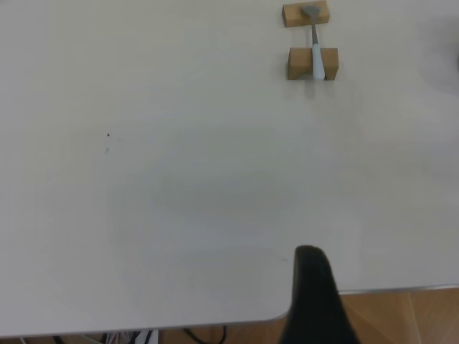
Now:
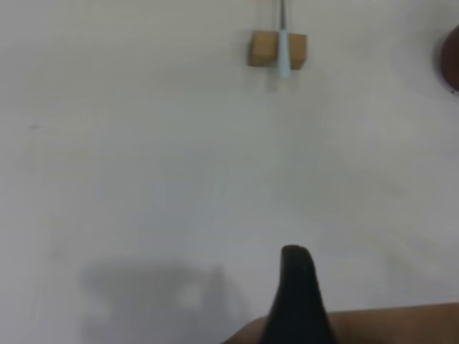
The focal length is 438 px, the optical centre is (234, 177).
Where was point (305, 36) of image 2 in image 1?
[336, 49]
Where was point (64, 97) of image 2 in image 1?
[131, 112]
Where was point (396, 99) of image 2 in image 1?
[427, 99]
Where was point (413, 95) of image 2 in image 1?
[444, 95]
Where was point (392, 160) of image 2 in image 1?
[431, 150]
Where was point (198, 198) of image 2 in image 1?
[246, 188]
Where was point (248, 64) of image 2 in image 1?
[287, 79]
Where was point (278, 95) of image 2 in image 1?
[316, 101]
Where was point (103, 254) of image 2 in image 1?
[162, 237]
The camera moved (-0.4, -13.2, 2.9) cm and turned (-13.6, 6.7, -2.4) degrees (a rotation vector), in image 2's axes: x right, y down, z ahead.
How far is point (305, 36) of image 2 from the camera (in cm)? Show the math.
Match in image 1: (336, 49)
Lens distortion: small
With the camera's turn undone = (336, 49) rotated by (13.6, -6.7, 2.4) degrees = (299, -66)
Disparity in y = -66 − 36 = -102 px
Pixels from centre = -66 − 177 = -243 px
Depth = (focal length × move down − pixels from centre × move ahead) / disparity = (438 × (-13.2) − (-243) × 2.9) / (-102) = (-5781.6 − (-704.7)) / (-102) = -5076.9 / (-102) = 49.8 cm
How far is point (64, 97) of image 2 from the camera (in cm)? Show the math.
Match in image 1: (131, 112)
Lens distortion: small
With the camera's turn undone = (131, 112) rotated by (13.6, -6.7, 2.4) degrees = (71, -11)
Disparity in y = -11 − 97 = -108 px
Pixels from centre = -11 − 177 = -188 px
Depth = (focal length × move down − pixels from centre × move ahead) / disparity = (438 × (-13.2) − (-188) × 2.9) / (-108) = (-5781.6 − (-545.2)) / (-108) = -5236.4 / (-108) = 48.5 cm
